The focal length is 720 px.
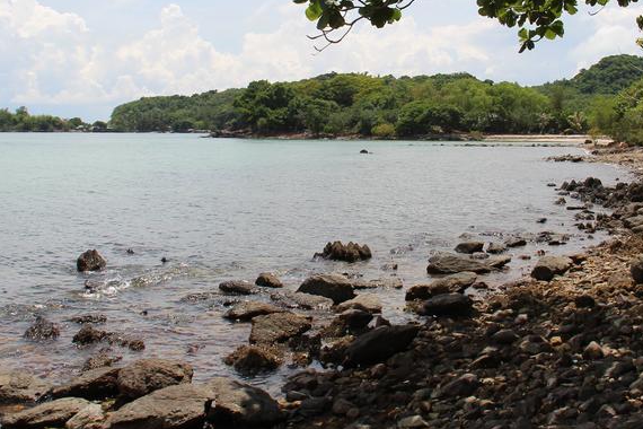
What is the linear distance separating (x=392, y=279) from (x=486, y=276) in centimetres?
218

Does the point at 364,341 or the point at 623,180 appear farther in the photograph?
the point at 623,180

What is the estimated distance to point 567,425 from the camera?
6298 mm

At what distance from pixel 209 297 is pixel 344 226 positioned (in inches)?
450

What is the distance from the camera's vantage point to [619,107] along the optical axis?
72795mm

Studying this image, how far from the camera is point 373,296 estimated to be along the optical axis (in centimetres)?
1502

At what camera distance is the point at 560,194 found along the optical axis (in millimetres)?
35625

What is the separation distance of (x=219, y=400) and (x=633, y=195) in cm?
2536

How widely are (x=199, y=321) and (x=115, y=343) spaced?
5.99ft

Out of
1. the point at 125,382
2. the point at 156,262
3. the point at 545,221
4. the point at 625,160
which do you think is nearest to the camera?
the point at 125,382

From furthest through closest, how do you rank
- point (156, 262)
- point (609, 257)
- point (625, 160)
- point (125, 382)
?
point (625, 160) > point (156, 262) > point (609, 257) > point (125, 382)

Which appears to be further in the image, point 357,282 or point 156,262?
point 156,262

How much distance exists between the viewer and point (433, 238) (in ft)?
75.9

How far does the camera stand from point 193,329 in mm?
13217

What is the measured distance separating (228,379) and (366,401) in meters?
1.73

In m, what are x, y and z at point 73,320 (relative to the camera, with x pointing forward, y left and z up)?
(14.01, 4.61, -1.94)

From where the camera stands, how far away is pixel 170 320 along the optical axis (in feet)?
45.8

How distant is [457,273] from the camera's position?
16.2 m

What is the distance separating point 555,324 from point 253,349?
424cm

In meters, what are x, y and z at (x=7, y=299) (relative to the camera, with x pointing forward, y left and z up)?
(16.15, 6.73, -1.79)

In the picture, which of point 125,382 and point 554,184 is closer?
point 125,382

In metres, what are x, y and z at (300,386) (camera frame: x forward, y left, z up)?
(9.32, 0.25, -2.14)

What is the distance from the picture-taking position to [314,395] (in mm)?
8981
